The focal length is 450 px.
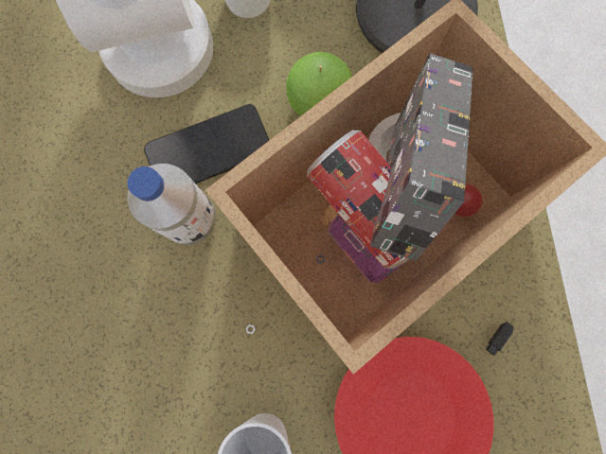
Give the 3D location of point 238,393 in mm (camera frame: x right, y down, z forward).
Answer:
(-75, 194, 526)

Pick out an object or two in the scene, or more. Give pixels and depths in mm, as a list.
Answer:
- bottle (170, 203): 440 mm
- box (426, 160): 329 mm
- phone (210, 144): 577 mm
- plate (414, 403): 517 mm

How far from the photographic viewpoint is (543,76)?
1.25 meters

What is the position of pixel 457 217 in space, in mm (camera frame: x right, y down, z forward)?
(191, -12, 559)

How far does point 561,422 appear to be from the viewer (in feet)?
1.69

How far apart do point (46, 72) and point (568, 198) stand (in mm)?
1198

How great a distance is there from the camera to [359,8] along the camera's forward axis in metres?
0.60

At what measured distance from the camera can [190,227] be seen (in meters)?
0.49

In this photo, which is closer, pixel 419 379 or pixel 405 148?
pixel 405 148

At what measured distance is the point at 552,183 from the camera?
15.47 inches

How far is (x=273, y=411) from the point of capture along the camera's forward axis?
521 millimetres

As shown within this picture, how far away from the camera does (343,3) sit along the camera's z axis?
0.62 metres

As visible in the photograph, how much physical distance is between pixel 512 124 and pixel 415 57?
0.12 meters

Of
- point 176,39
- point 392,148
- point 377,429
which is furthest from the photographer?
point 176,39

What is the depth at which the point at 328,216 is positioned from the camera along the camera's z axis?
50.6cm

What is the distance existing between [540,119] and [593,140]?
5.0 cm

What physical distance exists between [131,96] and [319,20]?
27.4 cm
